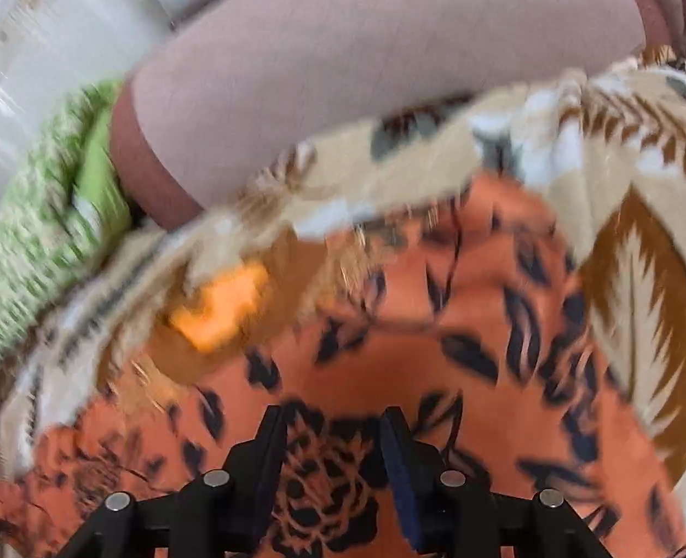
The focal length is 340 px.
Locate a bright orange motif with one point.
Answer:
(219, 306)

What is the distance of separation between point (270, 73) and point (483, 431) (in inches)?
13.05

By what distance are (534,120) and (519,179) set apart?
7.3 cm

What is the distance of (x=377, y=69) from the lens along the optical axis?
27.5cm

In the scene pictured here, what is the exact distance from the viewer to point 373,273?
0.17 meters

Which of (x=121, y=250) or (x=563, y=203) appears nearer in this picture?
(x=563, y=203)

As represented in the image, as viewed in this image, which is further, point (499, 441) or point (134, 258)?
point (134, 258)

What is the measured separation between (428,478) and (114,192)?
0.46 meters

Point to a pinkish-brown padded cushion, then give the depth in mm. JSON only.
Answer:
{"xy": [378, 75], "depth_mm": 279}

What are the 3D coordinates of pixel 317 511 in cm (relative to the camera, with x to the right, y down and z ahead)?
(-1.0, 9.2, 11.1)

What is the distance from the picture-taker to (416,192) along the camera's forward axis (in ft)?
0.73

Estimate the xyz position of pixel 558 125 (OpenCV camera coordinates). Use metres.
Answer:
(0.158, -0.119, 0.194)

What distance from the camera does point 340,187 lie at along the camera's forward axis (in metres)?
0.26

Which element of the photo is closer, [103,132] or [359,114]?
[359,114]

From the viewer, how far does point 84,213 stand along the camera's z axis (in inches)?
12.33

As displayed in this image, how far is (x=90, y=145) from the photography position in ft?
1.20

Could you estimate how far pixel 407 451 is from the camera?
85 mm

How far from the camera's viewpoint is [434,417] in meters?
0.12

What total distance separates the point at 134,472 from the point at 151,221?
1.087 ft
